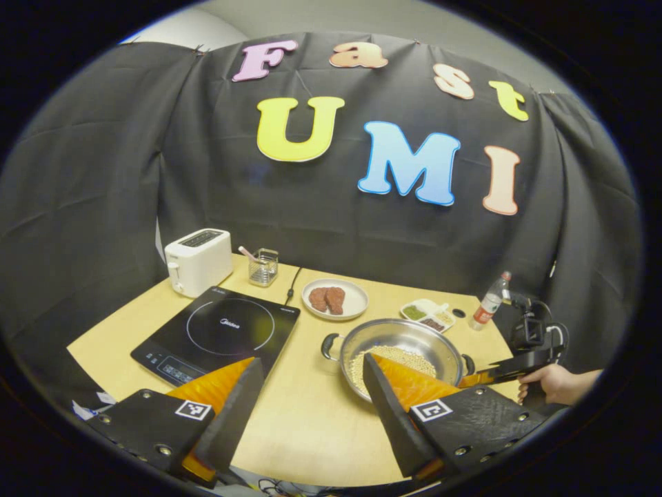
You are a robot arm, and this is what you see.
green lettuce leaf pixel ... no green lettuce leaf visible
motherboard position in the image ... no motherboard in this image
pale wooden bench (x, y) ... (314,414)
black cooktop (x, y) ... (216,333)
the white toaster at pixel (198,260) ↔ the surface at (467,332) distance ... 882 mm
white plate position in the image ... (334,299)
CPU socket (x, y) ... not in view
